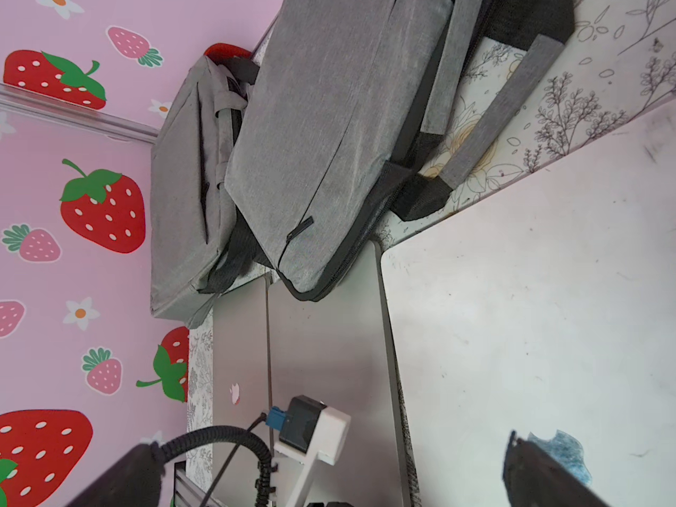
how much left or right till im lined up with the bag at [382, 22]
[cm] 4.1 cm right
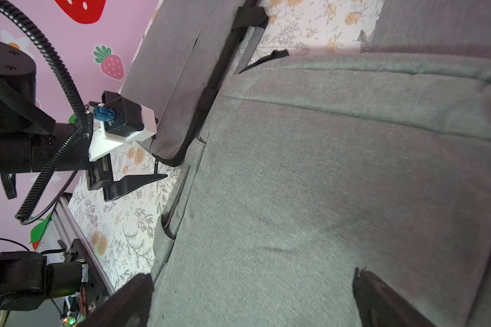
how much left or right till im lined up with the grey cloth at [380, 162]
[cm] 9.5 cm right
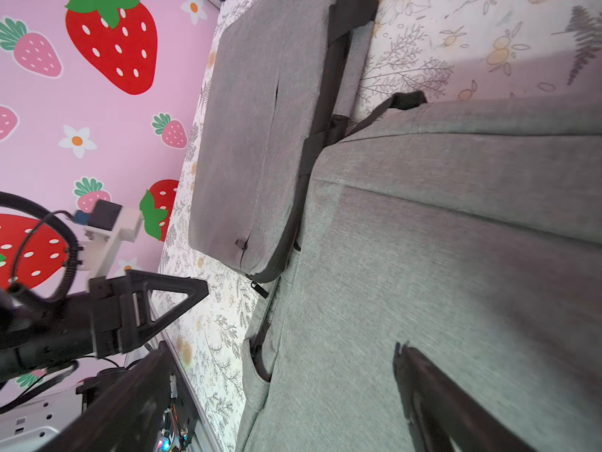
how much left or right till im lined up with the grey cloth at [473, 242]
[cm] 9.3 cm right
